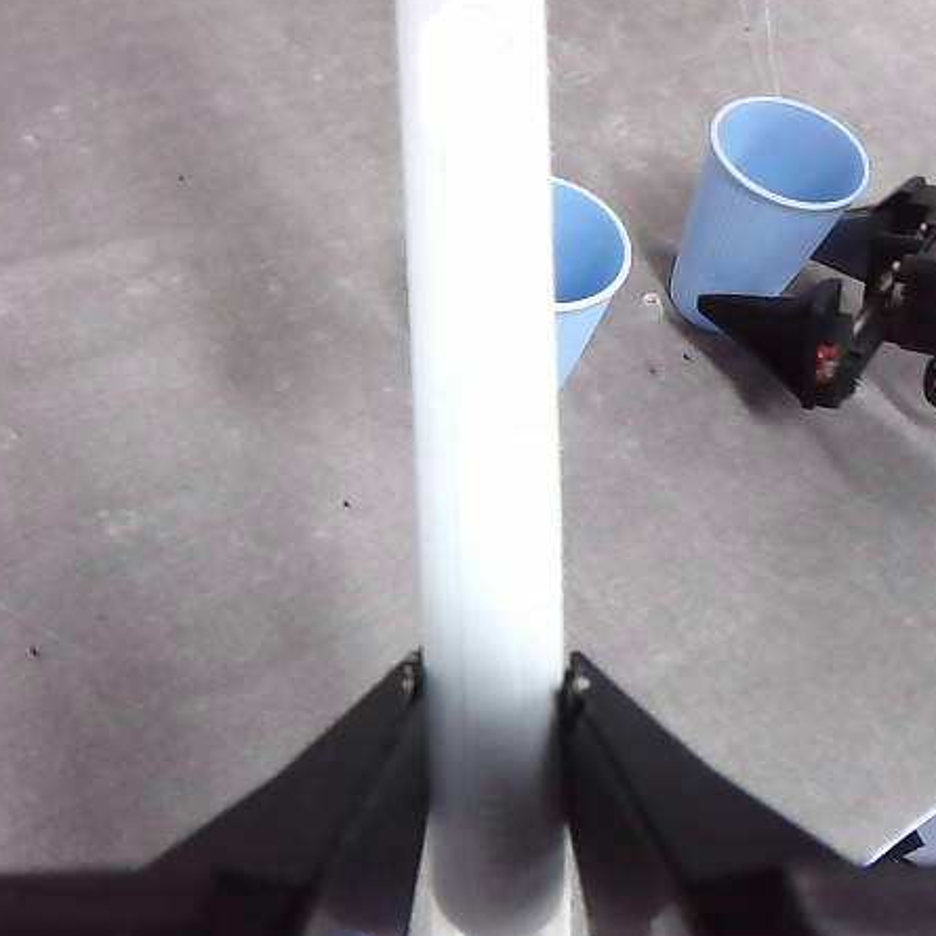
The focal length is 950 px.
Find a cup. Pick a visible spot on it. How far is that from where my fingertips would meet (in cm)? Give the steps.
Where the fingertips would meet: pixel (495, 686), depth ≈ 13.3 cm
Cup: pixel (785, 167), depth ≈ 51.2 cm
Forward = object depth − fingertip depth = 51.2 − 13.3 = 37.9 cm
Right of the fingertips ≈ 15.5 cm
Down from the fingertips ≈ -20.2 cm
Straight-line distance = √(forward² + right² + down²) = √(37.9² + 15.5² + (-20.2)²) = 45.7 cm
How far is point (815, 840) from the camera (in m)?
0.083
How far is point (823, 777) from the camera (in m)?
0.422
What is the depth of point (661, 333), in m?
0.547
